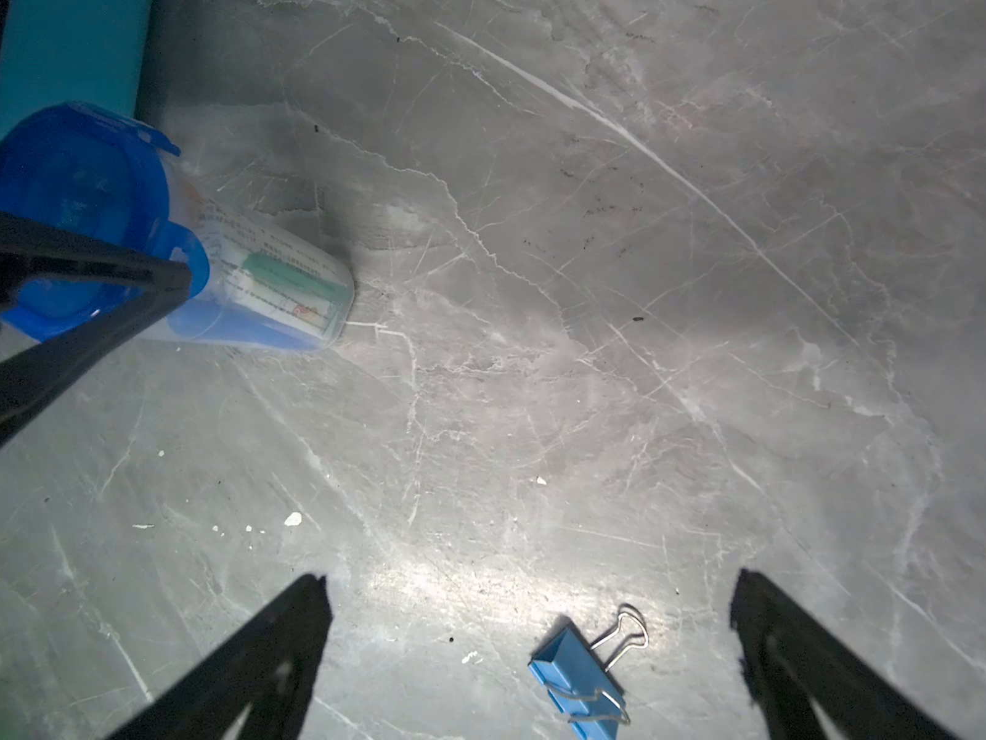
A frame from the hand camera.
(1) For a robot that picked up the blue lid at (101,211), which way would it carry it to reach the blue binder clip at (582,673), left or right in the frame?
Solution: right
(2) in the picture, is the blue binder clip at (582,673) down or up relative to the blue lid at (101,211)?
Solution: down
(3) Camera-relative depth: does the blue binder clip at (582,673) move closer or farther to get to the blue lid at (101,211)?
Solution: closer
